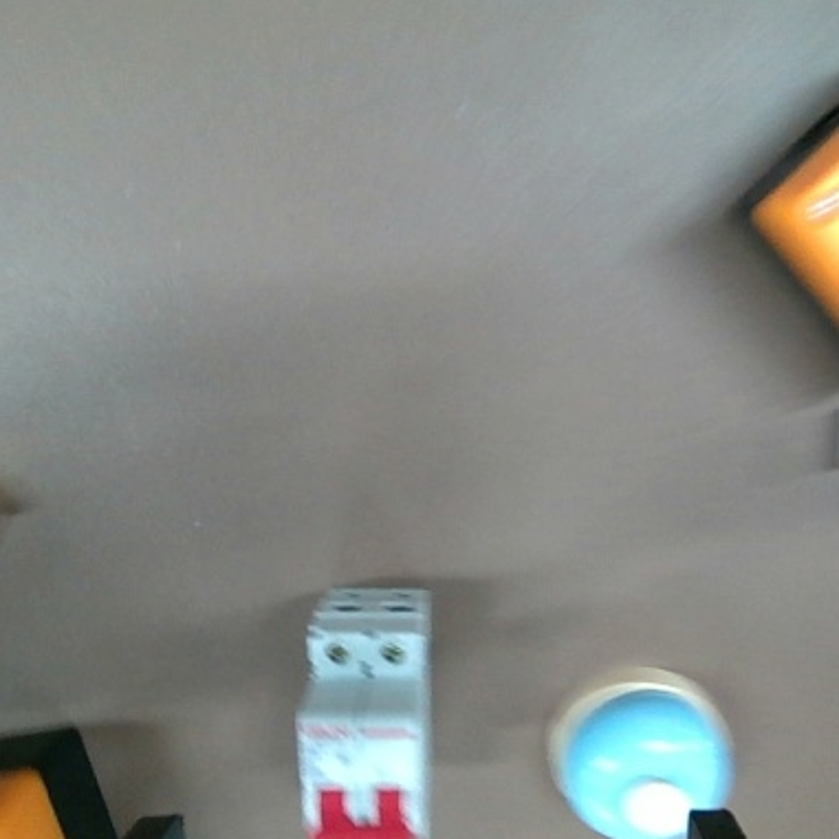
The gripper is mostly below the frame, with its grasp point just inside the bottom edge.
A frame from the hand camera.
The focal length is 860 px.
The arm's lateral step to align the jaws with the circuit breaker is 2.6 cm to the left.
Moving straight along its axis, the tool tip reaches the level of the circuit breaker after 8.8 cm.
